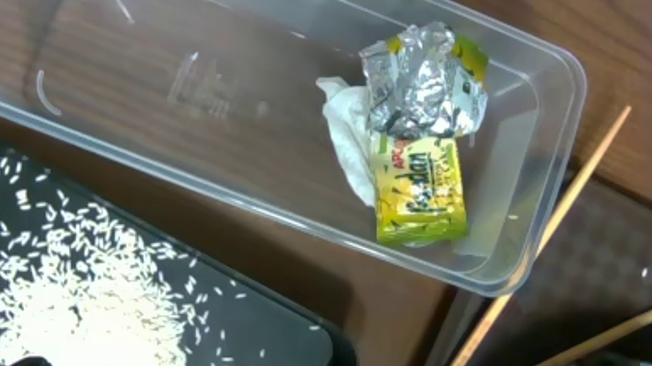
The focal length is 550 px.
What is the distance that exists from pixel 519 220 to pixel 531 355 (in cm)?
12.0

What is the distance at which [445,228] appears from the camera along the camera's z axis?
33.7cm

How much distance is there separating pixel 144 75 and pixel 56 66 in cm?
5.6

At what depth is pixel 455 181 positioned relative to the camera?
1.094ft

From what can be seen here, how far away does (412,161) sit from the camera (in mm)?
329

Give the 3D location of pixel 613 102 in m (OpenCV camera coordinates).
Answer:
(0.202, -0.057, 0.387)

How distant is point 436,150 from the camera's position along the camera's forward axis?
32.9cm

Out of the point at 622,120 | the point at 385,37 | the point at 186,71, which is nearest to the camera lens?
the point at 385,37

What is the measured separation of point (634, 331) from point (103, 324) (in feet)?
1.14

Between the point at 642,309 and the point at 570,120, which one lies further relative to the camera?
the point at 642,309

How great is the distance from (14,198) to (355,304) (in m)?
0.22

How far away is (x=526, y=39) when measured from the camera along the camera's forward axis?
0.923 ft

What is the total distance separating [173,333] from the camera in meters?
0.34

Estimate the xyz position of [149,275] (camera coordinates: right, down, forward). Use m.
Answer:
(-0.110, 0.058, 0.340)

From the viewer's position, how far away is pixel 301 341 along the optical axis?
34.6cm

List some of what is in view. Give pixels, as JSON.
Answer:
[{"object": "wrapper", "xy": [426, 145]}]

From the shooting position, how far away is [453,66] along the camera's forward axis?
26.0 centimetres

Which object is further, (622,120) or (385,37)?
(622,120)
